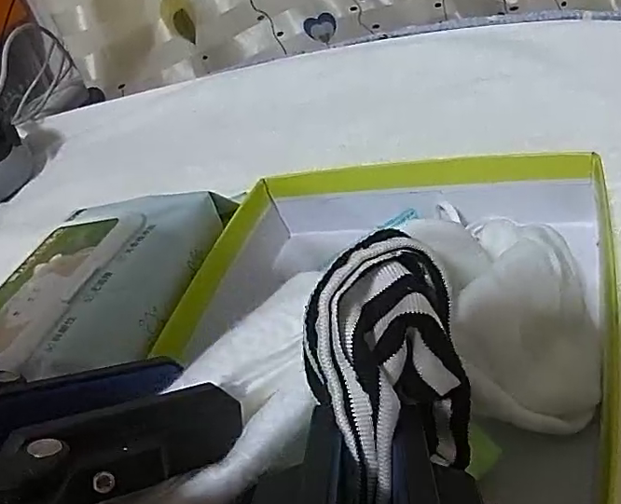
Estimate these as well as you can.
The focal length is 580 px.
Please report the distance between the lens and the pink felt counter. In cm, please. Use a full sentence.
I can't find the pink felt counter in this picture.
